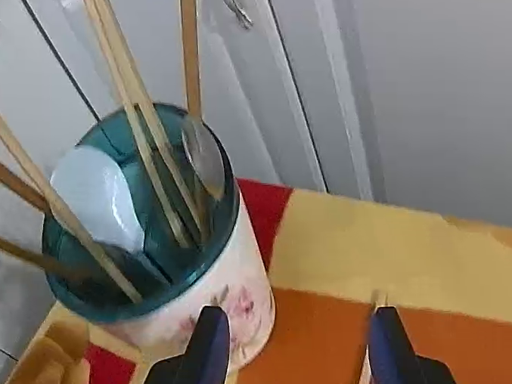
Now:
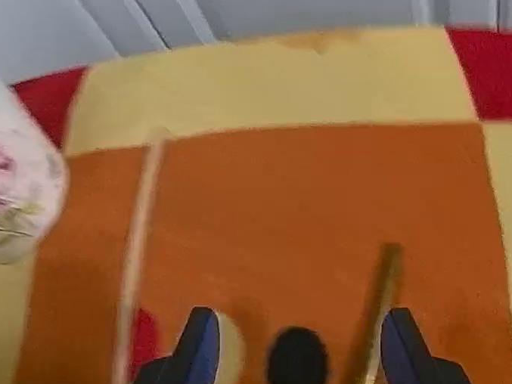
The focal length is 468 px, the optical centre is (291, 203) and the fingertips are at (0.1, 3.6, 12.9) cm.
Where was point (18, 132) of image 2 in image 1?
[259, 274]
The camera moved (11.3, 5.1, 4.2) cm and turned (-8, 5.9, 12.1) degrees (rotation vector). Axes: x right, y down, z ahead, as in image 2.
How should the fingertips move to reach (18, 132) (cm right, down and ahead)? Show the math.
In image 1: (259, 274)
Lens distortion: too large to triangulate
Estimated depth ≈ 23.0 cm
Right of the camera ≈ -15.5 cm
Down from the camera ≈ -4.0 cm
Offset = (right, down, depth) - fingertips = (-15.5, -4.0, 23.0) - (0.1, 3.6, 12.9) = (-15.6, -7.6, 10.1) cm
Between the fingers? no
